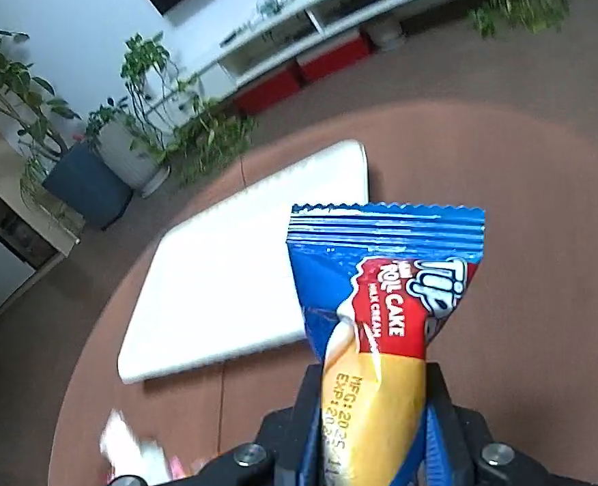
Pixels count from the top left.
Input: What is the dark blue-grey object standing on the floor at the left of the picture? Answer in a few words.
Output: A plant pot
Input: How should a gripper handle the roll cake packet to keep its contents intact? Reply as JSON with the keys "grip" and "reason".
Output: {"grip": "gentle", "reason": "the soft cake inside could be crushed"}
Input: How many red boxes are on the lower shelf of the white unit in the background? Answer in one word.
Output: Two
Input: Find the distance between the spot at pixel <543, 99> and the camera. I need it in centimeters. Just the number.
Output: 105.7
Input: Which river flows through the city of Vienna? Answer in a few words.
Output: The Danube
